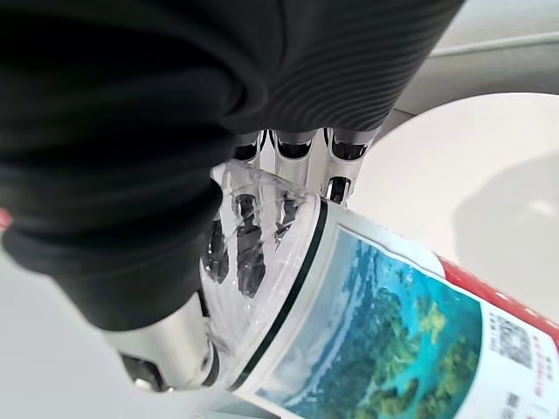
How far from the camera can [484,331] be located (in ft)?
0.309

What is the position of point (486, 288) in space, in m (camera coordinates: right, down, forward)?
(0.083, 0.027, 0.103)

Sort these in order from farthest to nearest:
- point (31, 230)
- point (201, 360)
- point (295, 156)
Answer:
point (295, 156) → point (201, 360) → point (31, 230)

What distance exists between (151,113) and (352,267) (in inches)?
3.06

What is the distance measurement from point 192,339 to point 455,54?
32.6 cm

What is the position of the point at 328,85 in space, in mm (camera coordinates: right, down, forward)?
(14, -33, 65)

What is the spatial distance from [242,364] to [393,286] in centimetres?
5.9

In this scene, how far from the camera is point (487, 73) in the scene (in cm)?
24.2

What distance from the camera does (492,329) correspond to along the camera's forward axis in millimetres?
95

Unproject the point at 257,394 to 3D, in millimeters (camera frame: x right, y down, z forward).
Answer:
(-5, 59, 89)

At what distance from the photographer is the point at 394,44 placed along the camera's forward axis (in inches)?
2.18

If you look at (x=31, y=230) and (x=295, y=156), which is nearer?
(x=31, y=230)

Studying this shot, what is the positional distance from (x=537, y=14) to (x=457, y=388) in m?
0.287

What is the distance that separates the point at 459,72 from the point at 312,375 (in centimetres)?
31.4

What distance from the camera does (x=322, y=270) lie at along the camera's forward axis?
0.303ft

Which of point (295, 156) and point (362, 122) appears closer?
point (362, 122)

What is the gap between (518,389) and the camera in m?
0.087

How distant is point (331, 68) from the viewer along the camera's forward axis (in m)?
0.060

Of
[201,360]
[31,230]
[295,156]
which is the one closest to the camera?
[31,230]

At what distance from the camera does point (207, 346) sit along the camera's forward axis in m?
0.085

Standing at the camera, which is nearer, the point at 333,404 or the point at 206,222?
the point at 206,222

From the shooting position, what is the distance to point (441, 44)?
0.866 feet

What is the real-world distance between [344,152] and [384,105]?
41 mm
